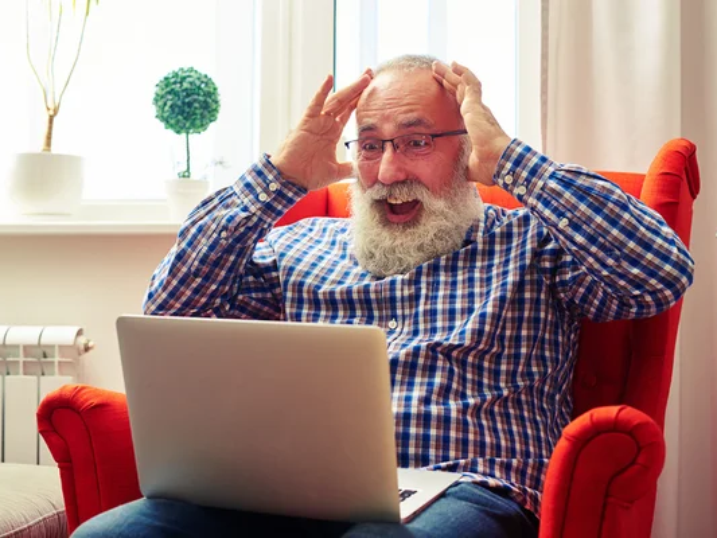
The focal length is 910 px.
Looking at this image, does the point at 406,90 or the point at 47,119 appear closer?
the point at 406,90

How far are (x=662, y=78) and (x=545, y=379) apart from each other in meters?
0.81

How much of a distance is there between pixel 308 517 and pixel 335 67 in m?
1.47

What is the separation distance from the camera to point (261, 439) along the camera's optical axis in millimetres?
1067

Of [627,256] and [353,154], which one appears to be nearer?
[627,256]

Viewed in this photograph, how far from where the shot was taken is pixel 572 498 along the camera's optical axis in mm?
1134

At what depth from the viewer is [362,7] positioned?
2.34 m

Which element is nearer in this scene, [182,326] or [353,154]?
[182,326]

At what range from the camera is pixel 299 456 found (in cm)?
106

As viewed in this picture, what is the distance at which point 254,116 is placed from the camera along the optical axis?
251 centimetres

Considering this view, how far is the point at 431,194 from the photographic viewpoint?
1.66m

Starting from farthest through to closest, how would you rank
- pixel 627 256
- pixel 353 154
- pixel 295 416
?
1. pixel 353 154
2. pixel 627 256
3. pixel 295 416

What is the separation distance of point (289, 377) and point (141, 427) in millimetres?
243

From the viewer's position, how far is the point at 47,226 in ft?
7.76

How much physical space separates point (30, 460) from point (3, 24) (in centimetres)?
124

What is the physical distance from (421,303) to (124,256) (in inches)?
44.6

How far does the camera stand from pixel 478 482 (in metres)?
1.34

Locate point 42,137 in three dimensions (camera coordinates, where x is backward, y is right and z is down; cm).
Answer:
(-258, -89, -37)

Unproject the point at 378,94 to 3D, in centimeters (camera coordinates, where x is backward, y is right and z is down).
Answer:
(-169, 4, -32)

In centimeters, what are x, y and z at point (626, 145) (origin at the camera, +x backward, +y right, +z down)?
(-201, 59, -27)

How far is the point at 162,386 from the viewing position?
1.12 m

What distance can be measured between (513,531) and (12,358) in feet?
4.96

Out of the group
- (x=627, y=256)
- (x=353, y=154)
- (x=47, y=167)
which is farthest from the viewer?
(x=47, y=167)
